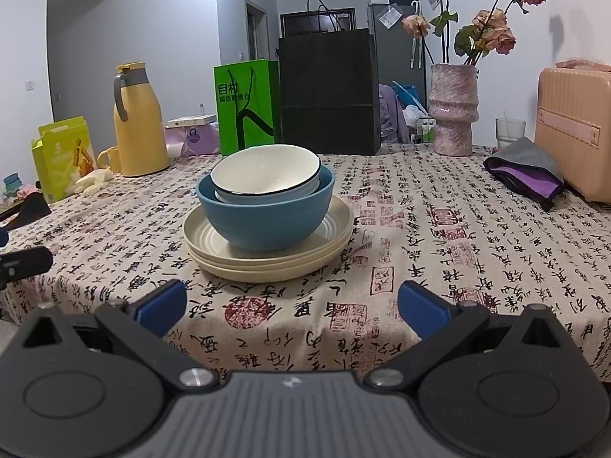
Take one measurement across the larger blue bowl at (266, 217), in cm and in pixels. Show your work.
Real span ≈ 12.2 cm
Edges: (205, 215), (328, 206)
Apparent span = √((328 − 205)² + (215 − 206)²) = 123 px
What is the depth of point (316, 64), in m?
0.787
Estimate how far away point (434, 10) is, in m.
2.143
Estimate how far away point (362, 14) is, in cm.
433.9
